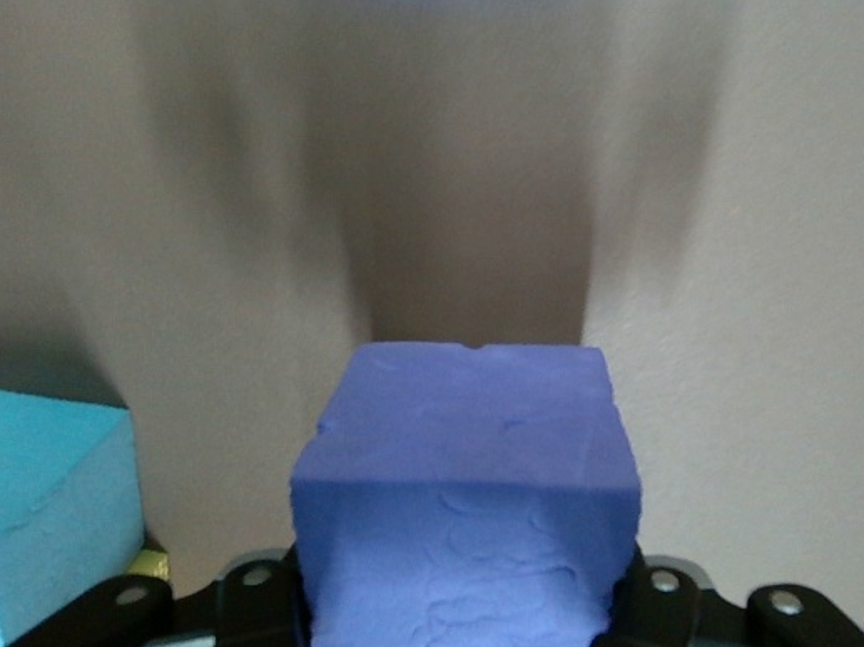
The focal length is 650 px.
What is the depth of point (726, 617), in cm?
11.1
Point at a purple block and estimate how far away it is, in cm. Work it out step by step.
Position in the image: (468, 489)
Opposite edges: (294, 515), (639, 515)
Span in pixels = 639 - 294 = 345 px
Real span ≈ 5.9 cm
Distance from the camera = focal length · real span / span in pixels = 650 · 5.9 / 345 = 11.1 cm
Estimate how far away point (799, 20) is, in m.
0.154
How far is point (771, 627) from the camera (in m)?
0.101
